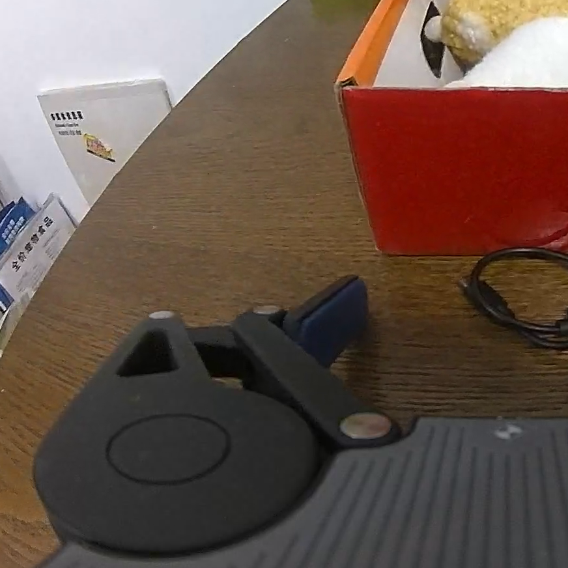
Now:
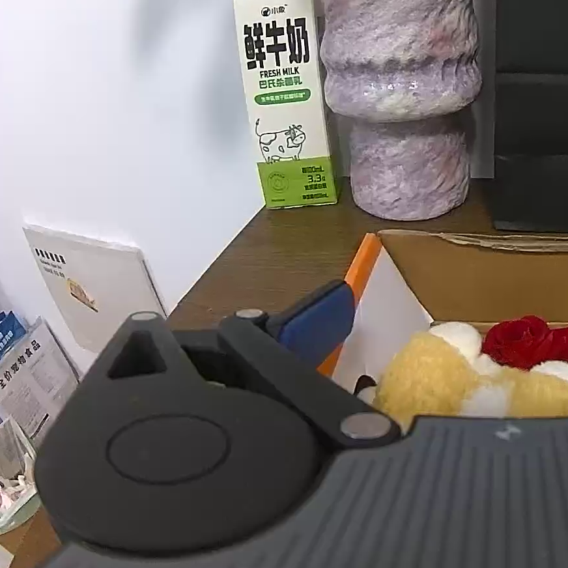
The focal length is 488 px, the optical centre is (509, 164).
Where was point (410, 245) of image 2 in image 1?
out of view
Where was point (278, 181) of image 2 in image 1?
out of view
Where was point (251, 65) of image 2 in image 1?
out of view
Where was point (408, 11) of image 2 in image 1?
out of view
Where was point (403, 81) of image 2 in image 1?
out of view
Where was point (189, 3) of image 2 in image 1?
out of view
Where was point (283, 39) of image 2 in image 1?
out of view
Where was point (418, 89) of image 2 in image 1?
out of view
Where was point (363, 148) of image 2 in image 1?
out of view
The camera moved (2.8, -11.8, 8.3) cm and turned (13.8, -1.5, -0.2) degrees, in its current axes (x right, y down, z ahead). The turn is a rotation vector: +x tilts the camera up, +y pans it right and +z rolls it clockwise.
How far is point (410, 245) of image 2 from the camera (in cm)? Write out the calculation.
In image 1: out of view, so can't triangulate
Estimated depth ≈ 26.0 cm
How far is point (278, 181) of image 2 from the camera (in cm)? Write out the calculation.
In image 1: out of view, so can't triangulate
Estimated depth ≈ 41.4 cm
